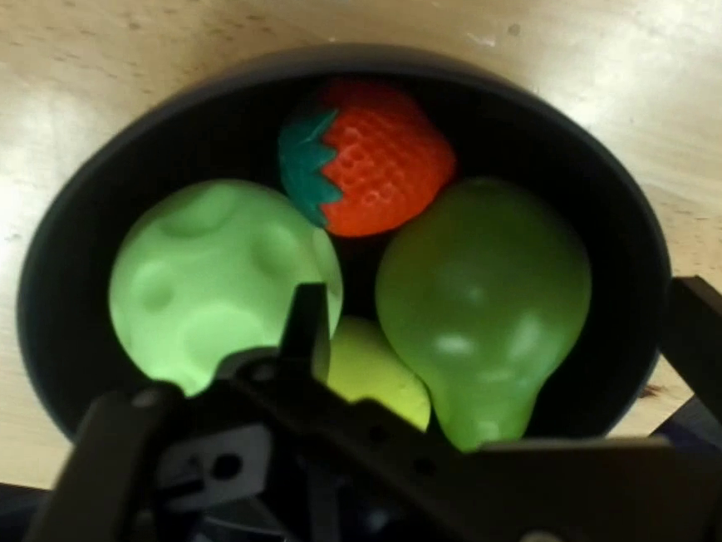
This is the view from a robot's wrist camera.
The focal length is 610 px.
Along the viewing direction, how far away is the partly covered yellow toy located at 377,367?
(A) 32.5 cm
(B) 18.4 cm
B

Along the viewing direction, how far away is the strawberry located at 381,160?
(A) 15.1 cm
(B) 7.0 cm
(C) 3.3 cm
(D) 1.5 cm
A

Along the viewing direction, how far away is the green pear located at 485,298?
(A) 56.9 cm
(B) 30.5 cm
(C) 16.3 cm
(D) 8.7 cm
C

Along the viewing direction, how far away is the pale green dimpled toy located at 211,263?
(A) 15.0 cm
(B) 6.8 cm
A

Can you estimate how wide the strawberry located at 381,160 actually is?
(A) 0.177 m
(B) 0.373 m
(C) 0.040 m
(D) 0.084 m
C

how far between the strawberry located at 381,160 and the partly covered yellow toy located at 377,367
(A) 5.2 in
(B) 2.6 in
B

